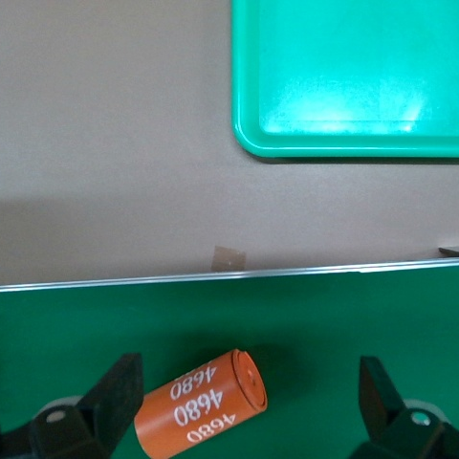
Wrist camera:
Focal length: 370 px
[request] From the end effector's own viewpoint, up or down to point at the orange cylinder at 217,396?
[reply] down
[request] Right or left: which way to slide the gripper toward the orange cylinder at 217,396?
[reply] left
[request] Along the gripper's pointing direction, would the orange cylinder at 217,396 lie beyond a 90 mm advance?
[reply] No
